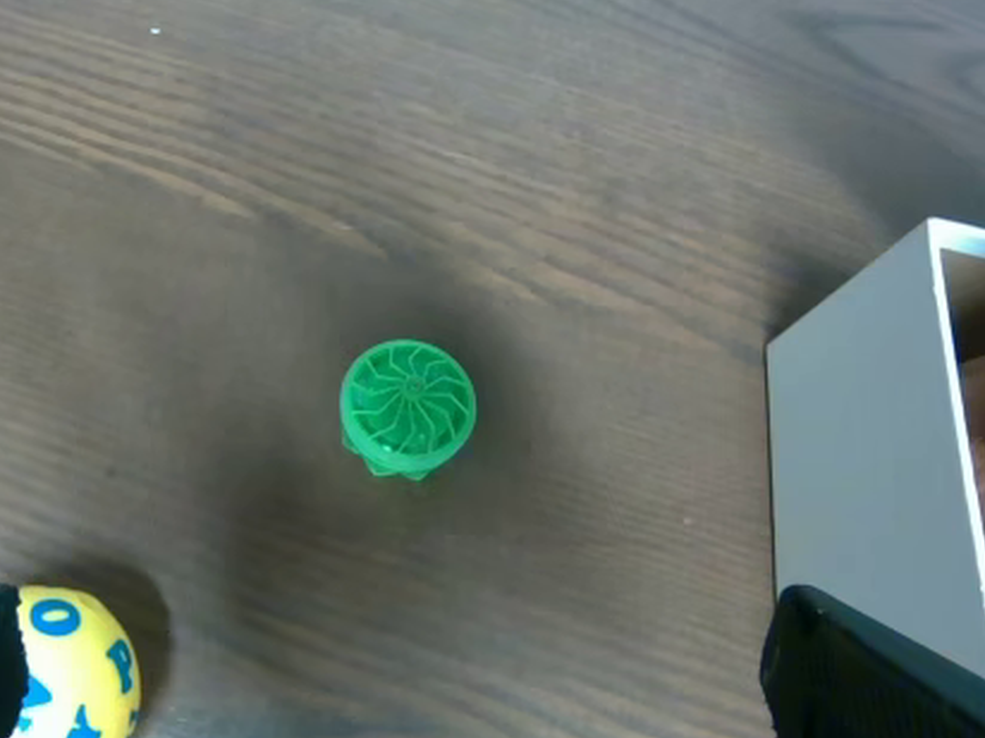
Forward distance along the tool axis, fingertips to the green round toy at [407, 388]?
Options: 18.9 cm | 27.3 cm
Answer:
18.9 cm
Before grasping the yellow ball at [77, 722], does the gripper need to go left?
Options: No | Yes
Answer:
Yes
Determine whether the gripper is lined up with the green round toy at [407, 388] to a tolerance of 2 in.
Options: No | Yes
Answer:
No
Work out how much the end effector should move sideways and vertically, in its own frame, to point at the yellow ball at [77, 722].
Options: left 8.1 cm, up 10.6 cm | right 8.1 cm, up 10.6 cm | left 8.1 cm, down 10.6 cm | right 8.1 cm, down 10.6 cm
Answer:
left 8.1 cm, down 10.6 cm
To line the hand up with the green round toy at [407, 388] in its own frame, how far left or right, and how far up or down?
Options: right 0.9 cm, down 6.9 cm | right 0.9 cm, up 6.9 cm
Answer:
right 0.9 cm, down 6.9 cm
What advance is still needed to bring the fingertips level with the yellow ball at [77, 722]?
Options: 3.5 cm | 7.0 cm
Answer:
7.0 cm
